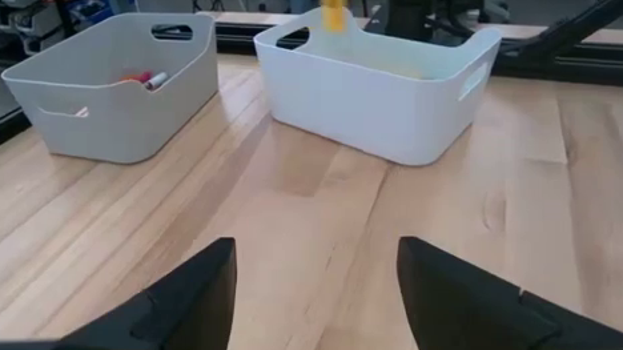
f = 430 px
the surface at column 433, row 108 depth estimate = 34.4 cm
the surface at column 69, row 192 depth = 36.2 cm
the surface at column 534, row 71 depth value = 49.9 cm
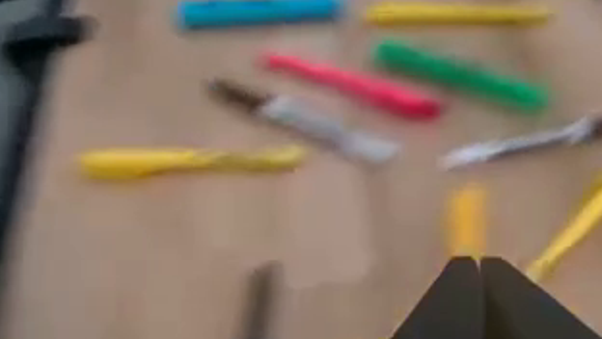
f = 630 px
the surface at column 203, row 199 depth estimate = 38.2 cm
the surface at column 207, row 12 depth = 47.5 cm
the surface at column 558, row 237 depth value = 32.1 cm
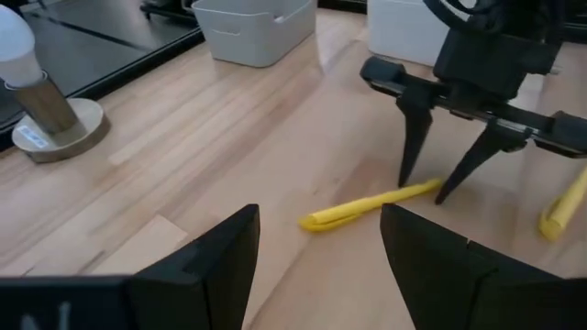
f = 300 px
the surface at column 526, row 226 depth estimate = 24.1 cm
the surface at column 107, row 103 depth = 42.8 cm
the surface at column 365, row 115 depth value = 36.0 cm
